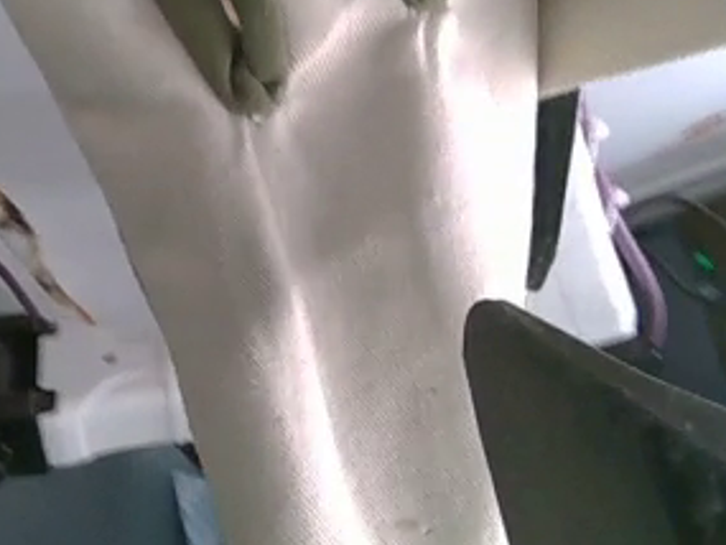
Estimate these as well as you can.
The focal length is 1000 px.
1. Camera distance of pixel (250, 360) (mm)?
The distance from the camera to pixel (250, 360) is 144 millimeters.
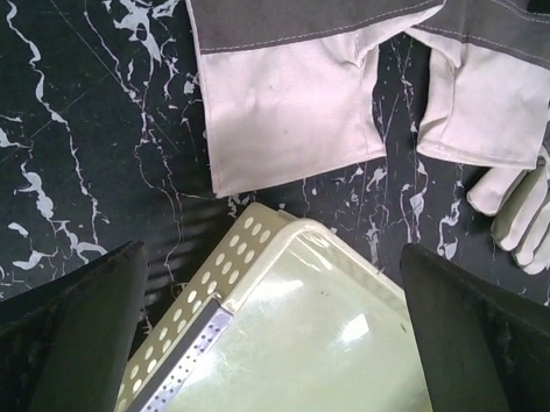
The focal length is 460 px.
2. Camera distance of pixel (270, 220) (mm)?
The distance from the camera to pixel (270, 220) is 274 millimeters.
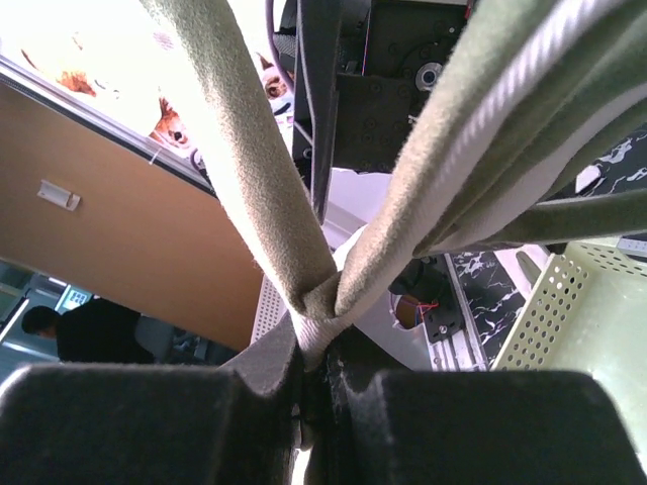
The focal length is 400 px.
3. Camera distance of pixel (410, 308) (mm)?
The distance from the camera to pixel (410, 308) is 741 millimeters.
